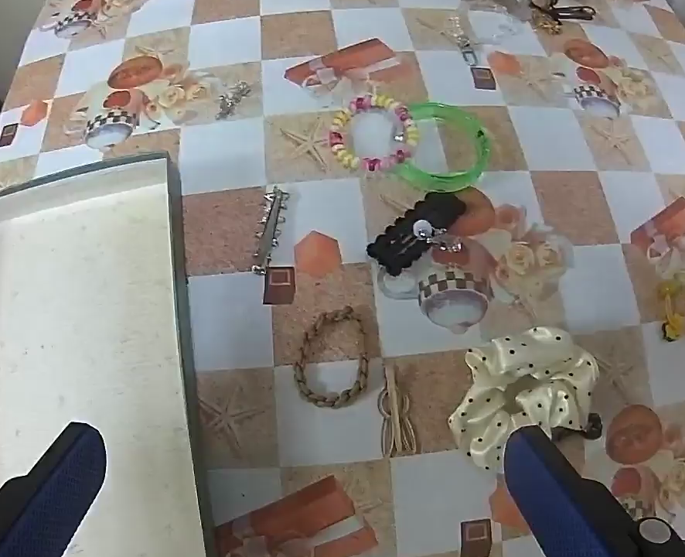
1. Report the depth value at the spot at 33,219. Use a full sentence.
From where the picture was taken, the spot at 33,219 is about 29.0 centimeters away.
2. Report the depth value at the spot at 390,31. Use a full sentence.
From where the picture was taken, the spot at 390,31 is about 34.6 centimeters away.
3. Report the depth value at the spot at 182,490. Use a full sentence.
From where the picture was taken, the spot at 182,490 is about 23.3 centimeters away.
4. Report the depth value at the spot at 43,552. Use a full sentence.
From where the picture was taken, the spot at 43,552 is about 6.0 centimeters away.
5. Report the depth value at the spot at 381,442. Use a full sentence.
From where the picture was taken, the spot at 381,442 is about 24.4 centimeters away.
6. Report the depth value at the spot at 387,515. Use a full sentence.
From where the picture was taken, the spot at 387,515 is about 23.0 centimeters away.
